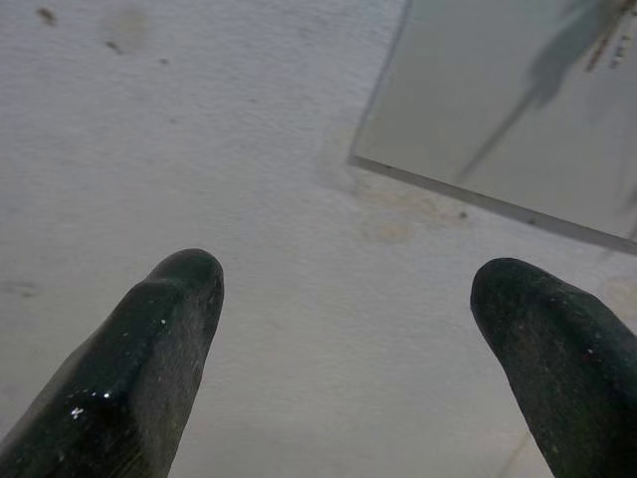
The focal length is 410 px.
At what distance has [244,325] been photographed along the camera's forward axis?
31.6 centimetres

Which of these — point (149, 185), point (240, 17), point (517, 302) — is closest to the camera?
point (517, 302)

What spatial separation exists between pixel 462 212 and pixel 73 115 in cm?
25.5

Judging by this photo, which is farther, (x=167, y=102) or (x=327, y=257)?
(x=327, y=257)

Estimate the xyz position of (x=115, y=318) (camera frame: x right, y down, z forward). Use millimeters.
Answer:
(-34, 13, 67)

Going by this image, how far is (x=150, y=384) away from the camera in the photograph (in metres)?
0.062

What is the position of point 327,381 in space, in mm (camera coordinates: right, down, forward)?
(4, 123, 351)

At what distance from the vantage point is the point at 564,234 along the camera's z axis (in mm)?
295

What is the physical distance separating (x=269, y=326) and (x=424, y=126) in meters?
0.186

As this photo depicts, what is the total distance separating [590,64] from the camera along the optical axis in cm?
23.7

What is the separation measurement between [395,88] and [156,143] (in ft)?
0.490

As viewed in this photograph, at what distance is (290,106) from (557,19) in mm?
159

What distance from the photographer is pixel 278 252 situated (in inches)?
11.37

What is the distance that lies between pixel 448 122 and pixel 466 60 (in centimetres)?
3.6

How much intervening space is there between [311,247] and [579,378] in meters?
0.230

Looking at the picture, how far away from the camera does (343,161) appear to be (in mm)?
260

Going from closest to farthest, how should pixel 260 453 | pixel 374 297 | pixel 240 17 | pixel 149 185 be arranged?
pixel 240 17 < pixel 149 185 < pixel 374 297 < pixel 260 453

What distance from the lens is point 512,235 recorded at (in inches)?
11.53

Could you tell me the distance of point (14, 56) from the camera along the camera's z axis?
222mm

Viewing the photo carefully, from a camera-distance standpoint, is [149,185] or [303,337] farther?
[303,337]

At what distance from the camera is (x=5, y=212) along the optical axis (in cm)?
26.2

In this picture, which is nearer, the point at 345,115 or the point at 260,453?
the point at 345,115

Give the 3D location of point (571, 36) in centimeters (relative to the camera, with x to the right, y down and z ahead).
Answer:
(14.2, -11.7, 23.0)
